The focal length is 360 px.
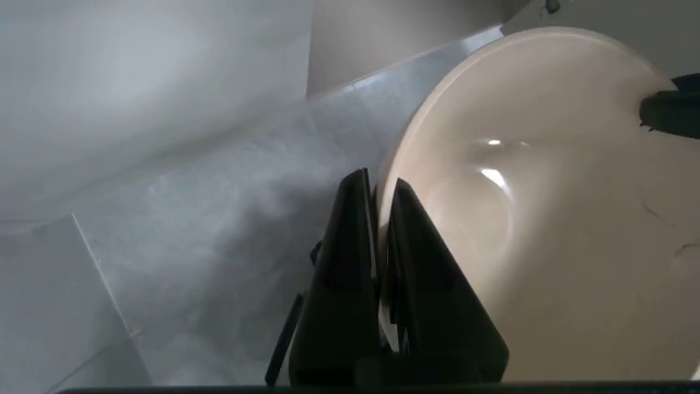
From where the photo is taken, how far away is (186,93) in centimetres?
28.5

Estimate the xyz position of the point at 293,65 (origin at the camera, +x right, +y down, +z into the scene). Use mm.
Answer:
(-52, -127, 328)

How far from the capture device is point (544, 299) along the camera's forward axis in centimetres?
15.7

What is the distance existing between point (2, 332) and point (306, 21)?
0.491 metres

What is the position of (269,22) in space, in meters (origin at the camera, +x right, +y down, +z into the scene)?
(-0.053, -0.120, 0.236)

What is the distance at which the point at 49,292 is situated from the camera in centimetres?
49.4

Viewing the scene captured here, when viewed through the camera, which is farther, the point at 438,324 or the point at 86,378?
the point at 86,378

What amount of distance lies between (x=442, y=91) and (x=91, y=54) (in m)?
0.187

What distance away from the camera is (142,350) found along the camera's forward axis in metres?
0.619

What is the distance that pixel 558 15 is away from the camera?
50.2 cm

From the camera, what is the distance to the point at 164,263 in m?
0.617

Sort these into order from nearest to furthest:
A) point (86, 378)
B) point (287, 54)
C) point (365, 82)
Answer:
point (287, 54) < point (86, 378) < point (365, 82)

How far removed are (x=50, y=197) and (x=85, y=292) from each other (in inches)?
9.75

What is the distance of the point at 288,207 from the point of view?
2.127 feet

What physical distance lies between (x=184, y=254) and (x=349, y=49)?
44.3 cm

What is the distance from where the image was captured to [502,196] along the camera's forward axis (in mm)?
163

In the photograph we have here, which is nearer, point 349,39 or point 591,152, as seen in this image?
point 591,152

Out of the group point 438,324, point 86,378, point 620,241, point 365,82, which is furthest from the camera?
point 365,82

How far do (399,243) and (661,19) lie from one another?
0.517m

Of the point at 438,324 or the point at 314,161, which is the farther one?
the point at 314,161

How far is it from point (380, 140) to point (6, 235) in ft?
1.872

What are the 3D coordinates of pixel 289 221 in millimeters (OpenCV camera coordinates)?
(-110, 36, 650)

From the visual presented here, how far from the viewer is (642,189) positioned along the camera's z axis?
0.142 m
